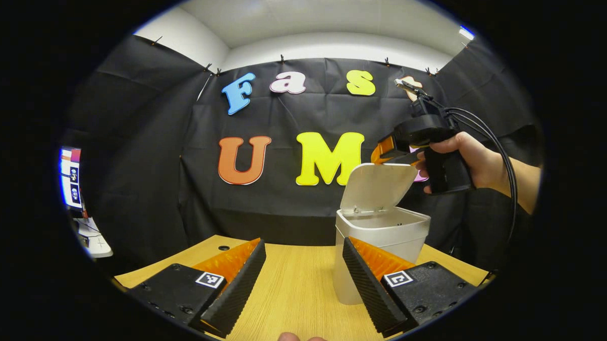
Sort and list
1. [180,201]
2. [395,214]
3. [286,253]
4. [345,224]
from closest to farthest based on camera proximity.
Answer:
[345,224] → [395,214] → [286,253] → [180,201]

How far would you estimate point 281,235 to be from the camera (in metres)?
0.693

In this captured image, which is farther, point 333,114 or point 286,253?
point 333,114

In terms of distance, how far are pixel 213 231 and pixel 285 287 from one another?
57.2 cm

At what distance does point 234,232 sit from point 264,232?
0.543 feet

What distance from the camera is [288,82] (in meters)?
0.822

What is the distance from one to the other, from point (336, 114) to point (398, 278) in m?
0.839

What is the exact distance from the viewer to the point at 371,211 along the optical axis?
0.417 metres

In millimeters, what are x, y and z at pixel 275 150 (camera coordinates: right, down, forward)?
(-141, -112, 791)

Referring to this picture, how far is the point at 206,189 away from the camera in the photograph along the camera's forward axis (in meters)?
0.718

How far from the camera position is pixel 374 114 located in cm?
77.1

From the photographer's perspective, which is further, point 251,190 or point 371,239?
point 251,190

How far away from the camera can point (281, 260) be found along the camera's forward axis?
0.516m

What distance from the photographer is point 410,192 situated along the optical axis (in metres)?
0.678

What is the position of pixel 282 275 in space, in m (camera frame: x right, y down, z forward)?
(-0.071, 0.386, 0.413)

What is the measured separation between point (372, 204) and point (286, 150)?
1.703 feet

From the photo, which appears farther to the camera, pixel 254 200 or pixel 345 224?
pixel 254 200

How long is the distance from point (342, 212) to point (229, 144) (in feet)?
2.271

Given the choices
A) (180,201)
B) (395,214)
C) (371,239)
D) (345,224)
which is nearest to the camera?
(371,239)

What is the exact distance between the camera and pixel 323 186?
2.471ft

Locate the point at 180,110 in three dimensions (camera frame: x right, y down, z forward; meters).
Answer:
(-0.705, -0.395, 0.662)

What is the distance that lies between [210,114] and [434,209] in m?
1.418

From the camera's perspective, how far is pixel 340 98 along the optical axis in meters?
0.786
